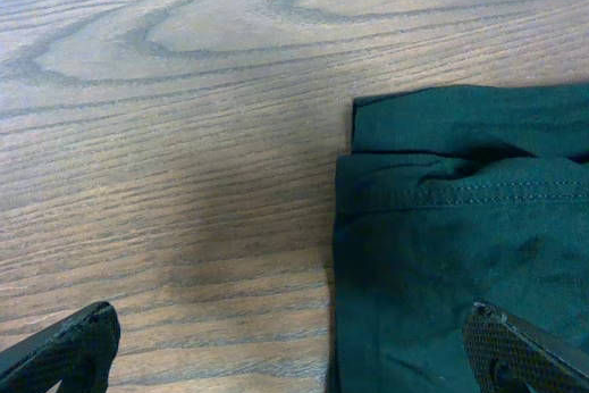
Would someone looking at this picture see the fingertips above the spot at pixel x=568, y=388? Yes.
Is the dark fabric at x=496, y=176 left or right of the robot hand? Right!
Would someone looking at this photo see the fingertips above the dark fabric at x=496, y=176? No.
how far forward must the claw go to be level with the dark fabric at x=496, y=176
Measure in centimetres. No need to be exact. It's 12 cm.
